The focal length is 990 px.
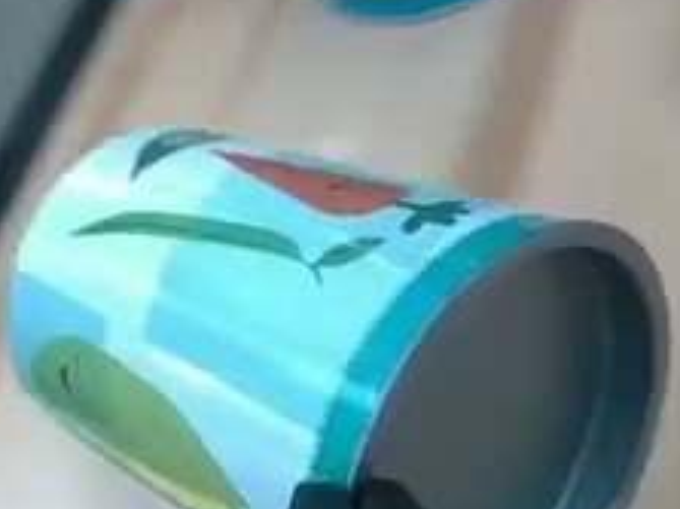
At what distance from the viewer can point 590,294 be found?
141mm

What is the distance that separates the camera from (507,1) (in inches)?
10.02

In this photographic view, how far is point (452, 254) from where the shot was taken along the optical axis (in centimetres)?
12.0

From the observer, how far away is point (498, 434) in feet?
0.46

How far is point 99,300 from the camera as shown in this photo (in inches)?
5.56

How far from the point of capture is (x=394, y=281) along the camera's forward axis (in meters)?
0.12

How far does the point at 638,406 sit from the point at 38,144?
20.4cm

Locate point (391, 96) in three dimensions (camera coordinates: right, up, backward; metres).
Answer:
(0.012, 0.038, -0.250)

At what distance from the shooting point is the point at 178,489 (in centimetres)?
13.1

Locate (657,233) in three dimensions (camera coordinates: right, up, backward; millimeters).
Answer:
(60, 3, -200)

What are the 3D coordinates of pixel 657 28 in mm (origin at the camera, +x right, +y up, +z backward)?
(68, 48, -231)

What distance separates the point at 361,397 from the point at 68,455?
13.0 cm

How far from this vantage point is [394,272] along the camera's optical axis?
4.71 inches

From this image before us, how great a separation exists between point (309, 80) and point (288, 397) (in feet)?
0.53

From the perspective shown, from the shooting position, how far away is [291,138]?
0.25 metres

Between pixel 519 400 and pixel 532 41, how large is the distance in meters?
0.12
